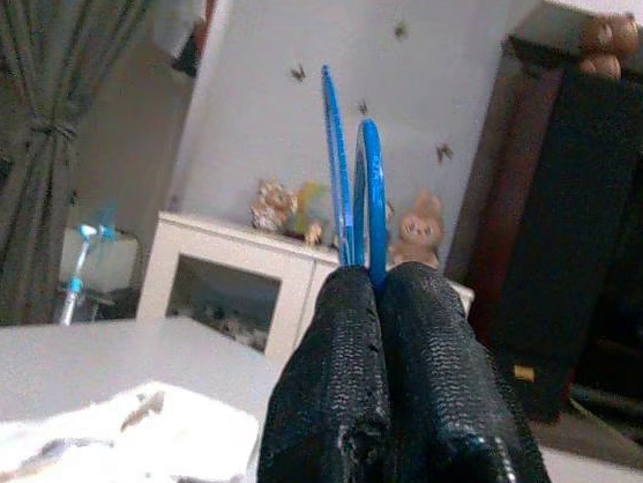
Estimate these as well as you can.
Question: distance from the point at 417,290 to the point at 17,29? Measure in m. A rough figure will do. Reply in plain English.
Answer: Between the point at 417,290 and the point at 17,29, the distance is 1.56 m.

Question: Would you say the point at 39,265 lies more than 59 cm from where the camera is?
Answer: yep

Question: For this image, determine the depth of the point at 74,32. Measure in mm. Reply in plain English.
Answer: In this image, the depth of the point at 74,32 is roughly 1284 mm.

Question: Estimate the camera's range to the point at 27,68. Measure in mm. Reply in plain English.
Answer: In this image, the depth of the point at 27,68 is roughly 1289 mm.

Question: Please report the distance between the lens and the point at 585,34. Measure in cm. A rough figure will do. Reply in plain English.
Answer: From the viewpoint of this photo, the point at 585,34 is 111 cm away.

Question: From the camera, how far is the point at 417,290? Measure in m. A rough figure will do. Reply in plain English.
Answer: The point at 417,290 lies at roughly 0.08 m from the camera.

